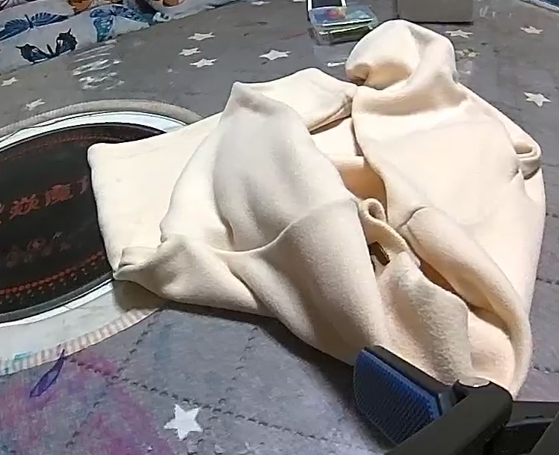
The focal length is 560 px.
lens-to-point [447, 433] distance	0.084 m
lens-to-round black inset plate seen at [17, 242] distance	0.338 m
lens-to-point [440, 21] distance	0.571 m
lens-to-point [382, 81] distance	0.416 m
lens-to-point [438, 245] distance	0.232 m
